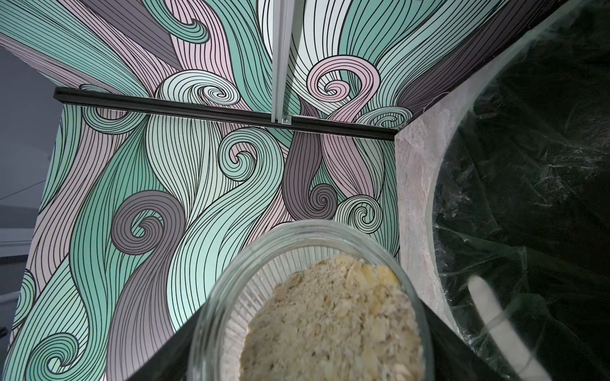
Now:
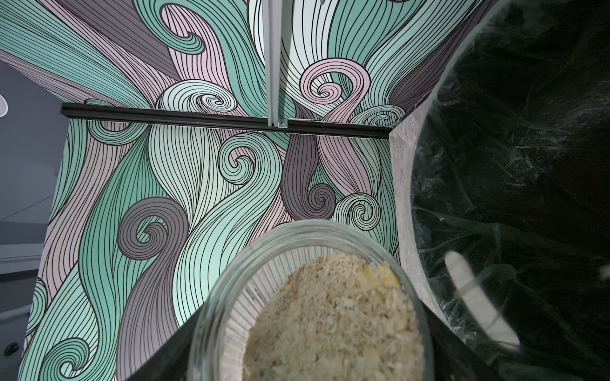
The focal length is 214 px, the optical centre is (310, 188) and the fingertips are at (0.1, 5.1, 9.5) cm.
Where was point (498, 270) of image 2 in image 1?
[527, 302]
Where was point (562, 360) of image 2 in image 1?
out of view
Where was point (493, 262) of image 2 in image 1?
[521, 291]
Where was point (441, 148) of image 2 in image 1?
[471, 164]
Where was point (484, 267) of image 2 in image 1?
[512, 297]
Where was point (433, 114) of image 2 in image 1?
[465, 127]
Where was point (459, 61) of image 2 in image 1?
[505, 70]
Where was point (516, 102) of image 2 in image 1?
[556, 118]
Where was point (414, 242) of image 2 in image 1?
[431, 260]
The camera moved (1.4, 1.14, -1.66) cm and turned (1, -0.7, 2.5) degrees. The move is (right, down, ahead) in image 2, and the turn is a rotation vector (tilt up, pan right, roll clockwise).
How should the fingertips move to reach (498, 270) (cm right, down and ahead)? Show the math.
Match in image 1: (527, 302)
Lens distortion: small
Corrected for the turn = (527, 302) rotated by (-1, 0.7, -2.5) degrees = (539, 298)
Disparity in x = 539 - 498 = 41 px
Pixels from centre = 539 - 310 = 229 px
Depth = (focal length × move right - pixels from centre × move ahead) / disparity = (214 × 1.4 - 229 × (-1.66)) / 41 = (299.6 - (-380.14)) / 41 = 679.74 / 41 = 16.6 cm
Right of the camera ≈ 14.5 cm
Down from the camera ≈ 6.0 cm
From the fingertips = (right, down, depth) - fingertips = (14.5, 6.0, 16.6) - (0.1, 5.1, 9.5) = (14.4, 0.9, 7.1) cm
Is that point where the fingertips would close? no
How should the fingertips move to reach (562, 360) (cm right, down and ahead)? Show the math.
Match in image 1: out of view, so can't triangulate
Depth by eye ≈ 11.6 cm
Right of the camera ≈ 13.7 cm
Down from the camera ≈ 8.8 cm
From the fingertips = (right, down, depth) - fingertips = (13.7, 8.8, 11.6) - (0.1, 5.1, 9.5) = (13.6, 3.7, 2.1) cm
Is that point where the fingertips would close? no
